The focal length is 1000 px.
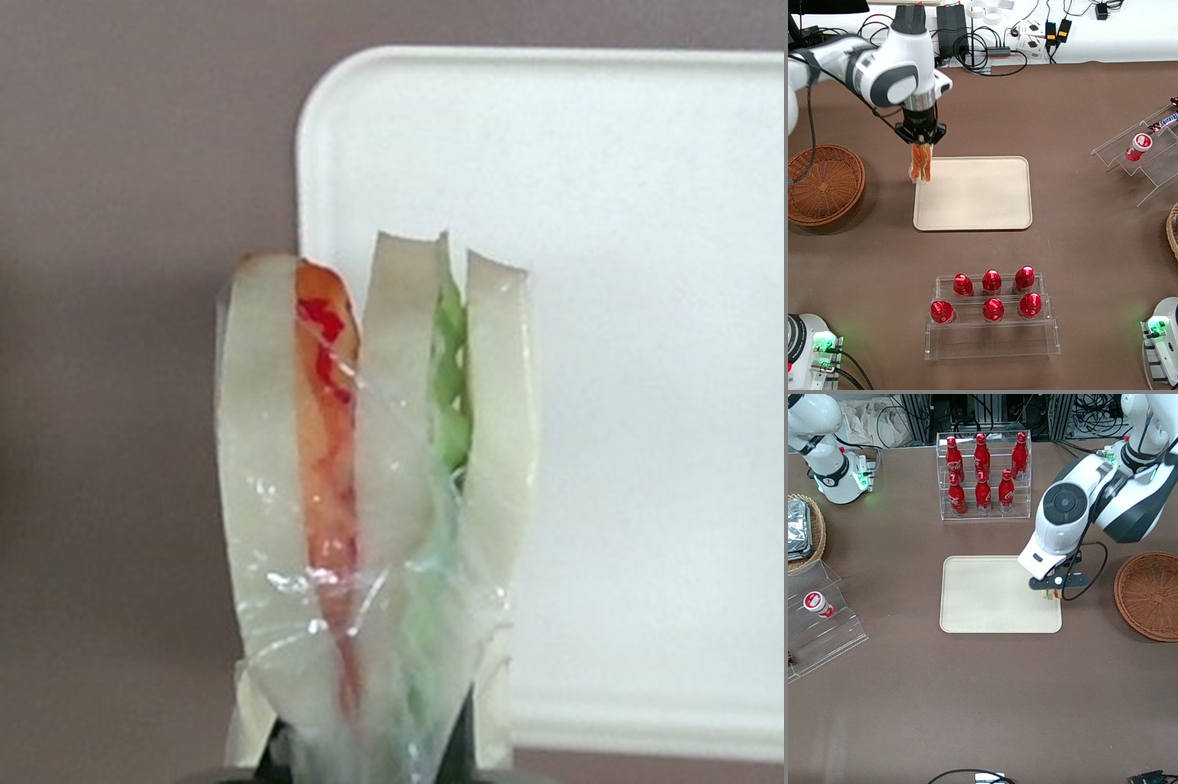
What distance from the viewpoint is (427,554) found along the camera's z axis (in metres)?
0.141

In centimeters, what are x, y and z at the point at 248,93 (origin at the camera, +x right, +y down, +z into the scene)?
(-5.0, -10.4, 35.2)

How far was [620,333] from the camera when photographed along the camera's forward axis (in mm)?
356

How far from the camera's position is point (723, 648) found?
0.384 metres

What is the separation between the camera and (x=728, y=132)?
0.331 meters

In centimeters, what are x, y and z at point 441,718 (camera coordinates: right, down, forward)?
(0.7, 4.4, 13.3)

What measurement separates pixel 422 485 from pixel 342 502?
0.012 metres

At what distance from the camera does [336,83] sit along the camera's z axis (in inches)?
13.49

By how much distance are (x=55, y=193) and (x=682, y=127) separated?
225mm

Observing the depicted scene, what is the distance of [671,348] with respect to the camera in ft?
1.165

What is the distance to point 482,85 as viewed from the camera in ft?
1.111

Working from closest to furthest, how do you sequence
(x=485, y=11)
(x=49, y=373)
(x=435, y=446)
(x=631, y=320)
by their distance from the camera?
1. (x=435, y=446)
2. (x=485, y=11)
3. (x=631, y=320)
4. (x=49, y=373)

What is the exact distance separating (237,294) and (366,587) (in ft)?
0.191

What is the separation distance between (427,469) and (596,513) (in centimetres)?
24.3

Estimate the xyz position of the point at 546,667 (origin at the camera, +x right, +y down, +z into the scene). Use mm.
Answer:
(62, 111, 397)

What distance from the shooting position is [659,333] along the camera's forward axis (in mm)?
354

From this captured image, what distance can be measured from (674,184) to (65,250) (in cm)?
22.2

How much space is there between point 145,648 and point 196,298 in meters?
0.153

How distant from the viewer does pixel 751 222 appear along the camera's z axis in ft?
1.111

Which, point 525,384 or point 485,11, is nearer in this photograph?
point 525,384

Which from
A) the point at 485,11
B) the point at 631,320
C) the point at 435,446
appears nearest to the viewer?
the point at 435,446

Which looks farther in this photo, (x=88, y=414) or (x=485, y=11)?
(x=88, y=414)

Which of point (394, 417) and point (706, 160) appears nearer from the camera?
point (394, 417)
